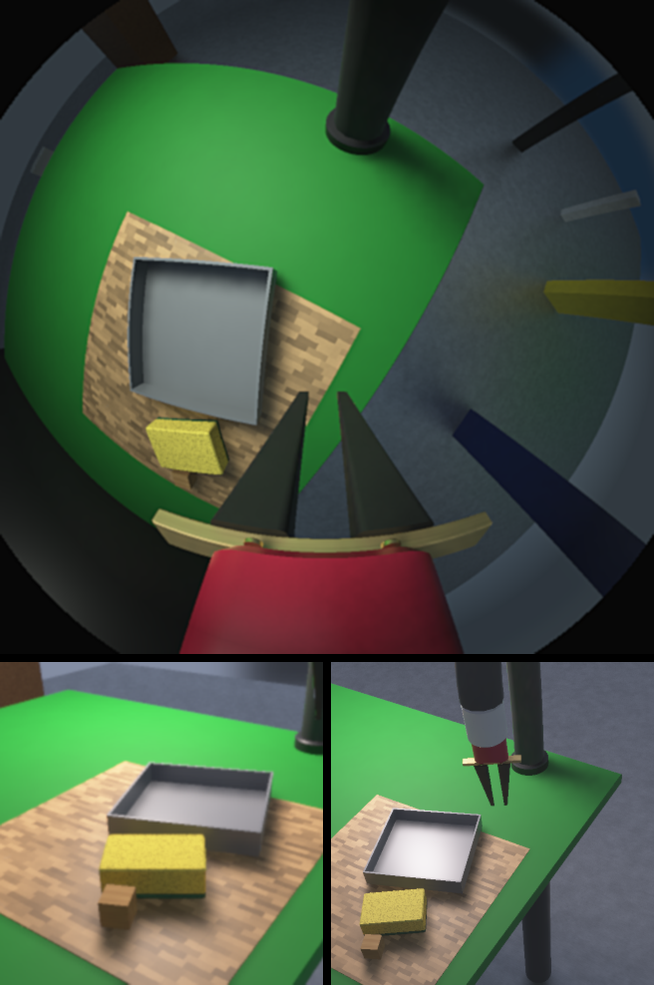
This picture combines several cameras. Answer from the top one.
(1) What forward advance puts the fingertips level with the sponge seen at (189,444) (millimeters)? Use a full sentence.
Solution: Along where the gripper points, the separation between its tips and the sponge seen at (189,444) is 89 millimeters.
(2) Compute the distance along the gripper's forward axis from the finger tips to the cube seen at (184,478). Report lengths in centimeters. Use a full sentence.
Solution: The forward distance from the fingertips along the gripper's pointing direction to the cube seen at (184,478) is 9.0 centimeters.
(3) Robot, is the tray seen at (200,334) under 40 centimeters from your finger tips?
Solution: yes
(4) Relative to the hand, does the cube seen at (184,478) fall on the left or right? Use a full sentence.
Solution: Relative to the end effector, the cube seen at (184,478) falls on the left.
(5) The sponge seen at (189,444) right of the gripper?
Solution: no
